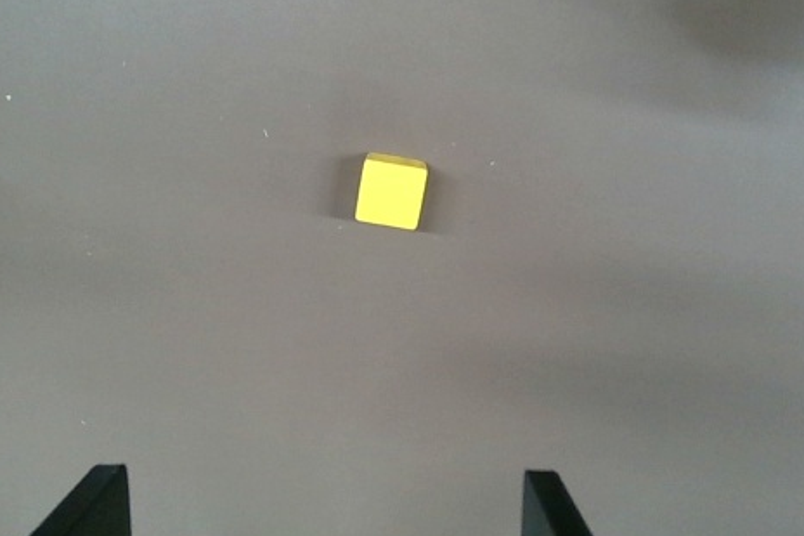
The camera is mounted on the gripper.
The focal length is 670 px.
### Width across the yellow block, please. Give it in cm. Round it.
About 5 centimetres.

